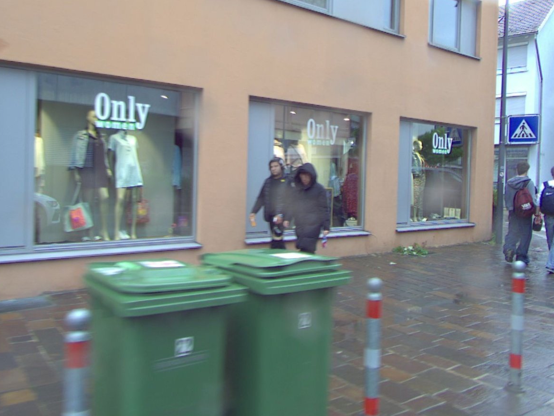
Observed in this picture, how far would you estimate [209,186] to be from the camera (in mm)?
6968

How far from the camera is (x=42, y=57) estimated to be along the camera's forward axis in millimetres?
5247

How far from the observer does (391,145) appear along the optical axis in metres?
9.82

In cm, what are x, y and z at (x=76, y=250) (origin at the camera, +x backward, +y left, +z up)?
(-580, 257, -53)

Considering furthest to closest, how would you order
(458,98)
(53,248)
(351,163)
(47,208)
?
(458,98)
(351,163)
(47,208)
(53,248)

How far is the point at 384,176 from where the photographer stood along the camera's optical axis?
9785 millimetres

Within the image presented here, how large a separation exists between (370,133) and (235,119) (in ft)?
10.8

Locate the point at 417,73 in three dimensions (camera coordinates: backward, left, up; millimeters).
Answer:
(-10269, -2916, 2729)

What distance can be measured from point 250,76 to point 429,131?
5268 mm

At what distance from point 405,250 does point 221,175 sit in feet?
14.9

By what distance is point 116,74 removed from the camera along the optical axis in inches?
232

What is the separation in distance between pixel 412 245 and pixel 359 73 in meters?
3.55

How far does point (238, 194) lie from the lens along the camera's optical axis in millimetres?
7339

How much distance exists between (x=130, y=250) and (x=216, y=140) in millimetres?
2044

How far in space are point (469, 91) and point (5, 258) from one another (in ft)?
34.9

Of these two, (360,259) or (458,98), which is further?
(458,98)

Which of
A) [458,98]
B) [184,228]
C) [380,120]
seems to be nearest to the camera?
[184,228]

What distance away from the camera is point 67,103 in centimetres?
626

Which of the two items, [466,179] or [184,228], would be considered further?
[466,179]

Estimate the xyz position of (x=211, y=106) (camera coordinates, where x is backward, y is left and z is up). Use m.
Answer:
(-6.91, 0.98, 1.46)

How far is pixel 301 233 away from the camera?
653cm

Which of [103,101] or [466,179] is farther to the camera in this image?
[466,179]

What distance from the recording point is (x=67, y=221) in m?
6.15
